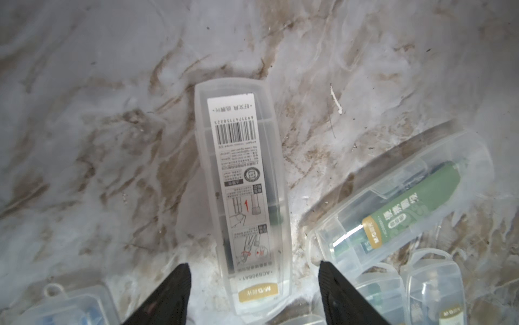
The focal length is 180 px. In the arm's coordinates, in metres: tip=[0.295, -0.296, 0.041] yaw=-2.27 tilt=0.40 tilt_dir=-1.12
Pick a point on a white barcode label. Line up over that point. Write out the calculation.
White barcode label: at (238, 131)
Where the gripper would land: (251, 251)
Error right in the picture: about -0.007 m
Error up in the picture: about 0.070 m
Picture right, in the arm's axes = (cos(yaw), sin(yaw)) = (cos(-2.27), sin(-2.27)) = (-0.644, -0.765)
Picture up, in the arm's axes = (-sin(yaw), cos(yaw)) = (0.765, -0.644)
Move = error right * picture right + error up * picture up = -0.007 * (-0.644, -0.765) + 0.070 * (0.765, -0.644) = (0.058, -0.040) m
New position = tip + move = (0.295, -0.296) + (0.058, -0.040) = (0.353, -0.336) m
Length of the move = sqrt(0.058^2 + (-0.040)^2) = 0.070 m
Already lined up (within 0.02 m)? 0.070 >= 0.02, so no
